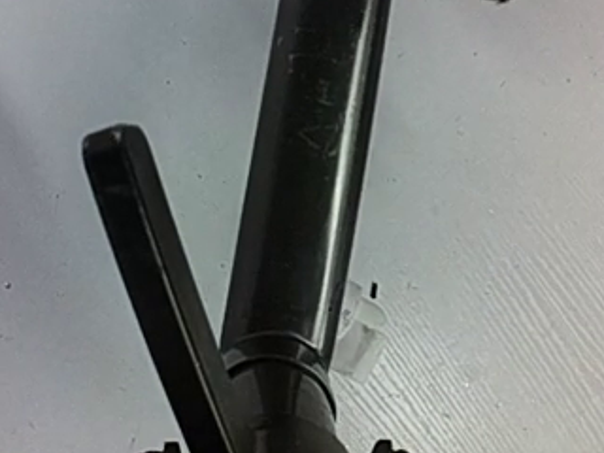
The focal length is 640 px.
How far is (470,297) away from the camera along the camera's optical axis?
0.391 meters

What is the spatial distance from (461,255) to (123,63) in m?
0.242

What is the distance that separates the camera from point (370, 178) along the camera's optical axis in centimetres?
39.0

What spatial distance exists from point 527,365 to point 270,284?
301 mm

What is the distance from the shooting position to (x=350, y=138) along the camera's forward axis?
143 mm

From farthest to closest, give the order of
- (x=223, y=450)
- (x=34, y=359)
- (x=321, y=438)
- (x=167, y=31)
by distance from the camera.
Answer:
(x=167, y=31) > (x=34, y=359) > (x=321, y=438) > (x=223, y=450)

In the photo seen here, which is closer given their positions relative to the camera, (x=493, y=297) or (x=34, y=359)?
(x=34, y=359)

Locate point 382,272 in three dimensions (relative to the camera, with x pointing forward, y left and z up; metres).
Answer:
(0.386, -0.048, -0.028)

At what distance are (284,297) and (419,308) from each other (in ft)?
0.846

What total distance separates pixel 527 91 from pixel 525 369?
0.600ft

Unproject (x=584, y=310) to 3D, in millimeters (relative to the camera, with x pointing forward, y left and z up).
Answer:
(399, -187, -59)

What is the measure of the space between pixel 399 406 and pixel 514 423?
0.260 feet

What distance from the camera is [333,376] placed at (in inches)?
14.83

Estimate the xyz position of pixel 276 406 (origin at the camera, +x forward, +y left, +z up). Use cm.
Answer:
(10.9, 0.4, -3.1)

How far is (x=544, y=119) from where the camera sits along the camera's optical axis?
0.408m

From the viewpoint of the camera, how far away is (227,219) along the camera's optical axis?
378 millimetres

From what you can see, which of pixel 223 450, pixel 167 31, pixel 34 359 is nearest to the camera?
pixel 223 450

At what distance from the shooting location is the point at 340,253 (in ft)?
0.480

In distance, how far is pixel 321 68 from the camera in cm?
14.1

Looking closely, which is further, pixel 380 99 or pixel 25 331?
pixel 380 99

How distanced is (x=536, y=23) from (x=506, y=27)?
0.025 meters

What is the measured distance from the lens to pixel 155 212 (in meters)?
0.072

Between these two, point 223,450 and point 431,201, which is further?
point 431,201
